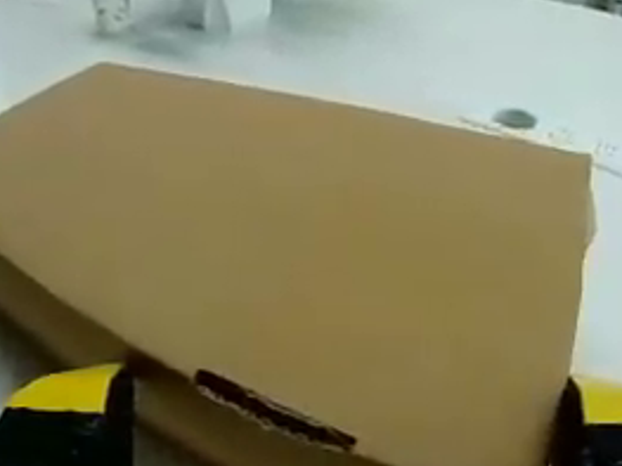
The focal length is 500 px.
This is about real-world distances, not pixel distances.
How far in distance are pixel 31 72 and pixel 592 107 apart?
682 mm

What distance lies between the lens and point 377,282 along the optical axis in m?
0.13

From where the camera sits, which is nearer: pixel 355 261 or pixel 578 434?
pixel 578 434

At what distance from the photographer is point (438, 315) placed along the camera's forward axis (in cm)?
11.7

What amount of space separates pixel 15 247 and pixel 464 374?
5.46 inches

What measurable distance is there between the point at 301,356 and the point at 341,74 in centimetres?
43.9

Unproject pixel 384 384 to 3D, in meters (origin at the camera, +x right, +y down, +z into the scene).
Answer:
(0.015, 0.033, 0.103)

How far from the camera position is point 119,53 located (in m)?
0.61

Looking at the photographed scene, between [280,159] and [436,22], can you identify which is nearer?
[280,159]

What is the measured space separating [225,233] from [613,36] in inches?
29.48

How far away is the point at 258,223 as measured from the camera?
14.8 centimetres

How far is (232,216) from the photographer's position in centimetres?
15.2

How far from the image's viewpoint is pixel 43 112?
0.23 meters

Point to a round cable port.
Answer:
(512,114)

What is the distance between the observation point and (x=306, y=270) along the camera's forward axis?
131 mm

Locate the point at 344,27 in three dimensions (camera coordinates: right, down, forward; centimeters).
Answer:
(4.5, -28.3, 64.7)

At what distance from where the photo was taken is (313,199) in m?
0.16

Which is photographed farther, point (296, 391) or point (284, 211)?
point (284, 211)
